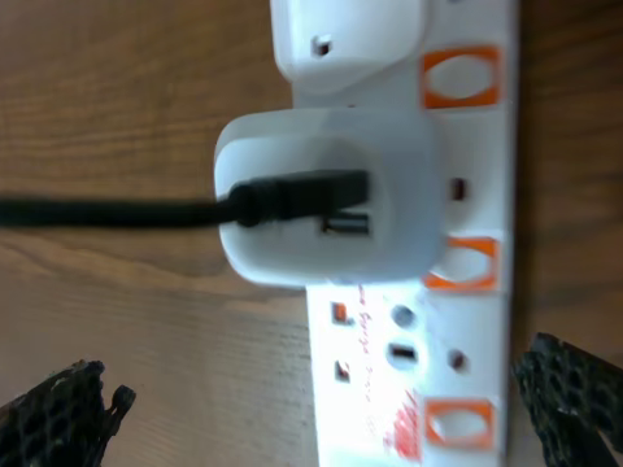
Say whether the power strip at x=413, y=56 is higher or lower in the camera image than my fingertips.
higher
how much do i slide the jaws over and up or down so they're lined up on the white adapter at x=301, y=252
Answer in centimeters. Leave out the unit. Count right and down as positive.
+0, -2
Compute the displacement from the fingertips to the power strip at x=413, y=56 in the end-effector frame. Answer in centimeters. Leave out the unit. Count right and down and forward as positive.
+3, -7, +5
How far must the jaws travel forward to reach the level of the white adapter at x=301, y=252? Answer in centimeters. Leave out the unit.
3
